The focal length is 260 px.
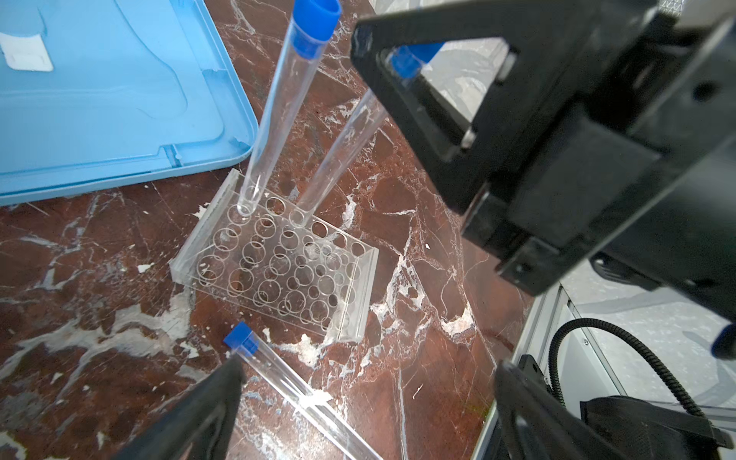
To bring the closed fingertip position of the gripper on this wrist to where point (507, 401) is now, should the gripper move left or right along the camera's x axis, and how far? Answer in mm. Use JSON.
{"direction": "right", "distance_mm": 47}

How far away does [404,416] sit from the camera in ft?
0.761

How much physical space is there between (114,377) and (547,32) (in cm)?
23.7

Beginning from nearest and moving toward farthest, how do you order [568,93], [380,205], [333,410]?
[568,93] < [333,410] < [380,205]

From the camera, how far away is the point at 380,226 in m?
0.294

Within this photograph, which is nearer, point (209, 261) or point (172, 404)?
point (172, 404)

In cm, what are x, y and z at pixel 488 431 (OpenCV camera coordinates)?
(13.2, 20.4, 27.9)

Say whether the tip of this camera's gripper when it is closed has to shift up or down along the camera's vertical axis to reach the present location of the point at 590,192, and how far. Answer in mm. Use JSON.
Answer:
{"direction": "up", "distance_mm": 59}

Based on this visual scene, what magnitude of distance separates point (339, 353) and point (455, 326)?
15.7 centimetres

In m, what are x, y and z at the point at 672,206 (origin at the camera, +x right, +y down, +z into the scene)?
(0.080, -0.006, 0.068)

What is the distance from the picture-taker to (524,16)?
0.066m

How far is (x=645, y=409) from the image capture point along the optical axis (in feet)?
0.677

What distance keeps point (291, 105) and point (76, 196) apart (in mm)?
155

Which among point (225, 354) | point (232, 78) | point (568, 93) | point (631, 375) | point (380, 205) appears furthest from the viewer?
point (631, 375)

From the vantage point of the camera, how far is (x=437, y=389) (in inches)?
10.30

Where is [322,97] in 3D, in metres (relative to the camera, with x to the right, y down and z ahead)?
(-0.054, -0.149, 0.313)

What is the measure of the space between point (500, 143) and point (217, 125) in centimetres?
22.9

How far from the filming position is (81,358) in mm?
140

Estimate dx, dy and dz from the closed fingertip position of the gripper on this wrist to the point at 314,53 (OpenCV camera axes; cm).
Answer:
(-2.0, -11.4, 0.6)

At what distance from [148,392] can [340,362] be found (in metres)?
0.126

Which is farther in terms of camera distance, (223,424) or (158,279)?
(158,279)

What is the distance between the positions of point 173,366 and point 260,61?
0.276 m

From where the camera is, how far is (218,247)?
0.634ft

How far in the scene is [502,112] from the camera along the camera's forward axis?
3.00 inches

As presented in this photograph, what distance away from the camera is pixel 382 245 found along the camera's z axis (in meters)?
0.286

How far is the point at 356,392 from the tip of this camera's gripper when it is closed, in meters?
0.144

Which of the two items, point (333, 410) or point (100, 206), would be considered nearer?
point (100, 206)
